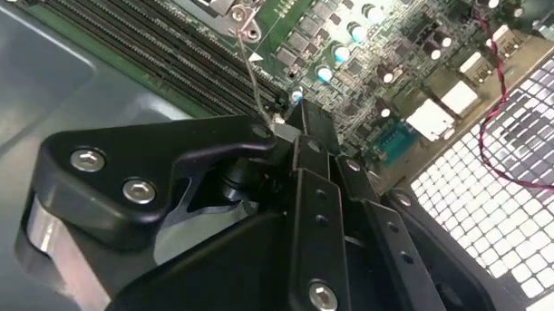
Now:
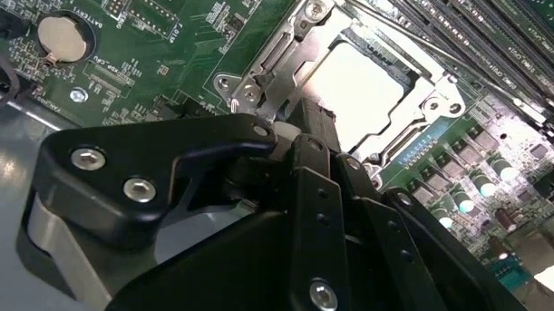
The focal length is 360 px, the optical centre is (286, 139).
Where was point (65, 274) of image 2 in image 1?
on the gripper
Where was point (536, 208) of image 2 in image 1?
[415, 65]
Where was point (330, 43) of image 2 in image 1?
out of view
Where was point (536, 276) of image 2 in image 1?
[408, 119]
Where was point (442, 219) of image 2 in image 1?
[320, 70]
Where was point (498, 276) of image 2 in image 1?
[387, 142]
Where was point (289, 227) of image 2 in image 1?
on the gripper
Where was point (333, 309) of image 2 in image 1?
on the gripper
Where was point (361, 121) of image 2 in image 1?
out of view
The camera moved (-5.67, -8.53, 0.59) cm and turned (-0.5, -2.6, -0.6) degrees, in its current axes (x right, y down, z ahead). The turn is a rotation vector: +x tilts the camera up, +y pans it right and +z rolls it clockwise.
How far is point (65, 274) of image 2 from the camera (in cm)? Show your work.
Match in image 1: it moves with the camera, so can't triangulate
Estimated depth ≈ 7.0 cm
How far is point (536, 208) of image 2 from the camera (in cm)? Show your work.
Match in image 1: (415, 65)
Lens distortion: small
Without the rotation = (415, 65) rotated by (0.5, 2.6, 0.6) degrees = (435, 62)
Shift in y = 62 - 208 = -146 px
Pixels from centre = 62 - 139 = -77 px
Depth = (focal length * move down - pixels from centre * move ahead) / shift = (360 * (-8.53) - (-77) * 0.59) / (-146) = (-3070.8 - (-45.43)) / (-146) = -3025.37 / (-146) = 20.7 cm
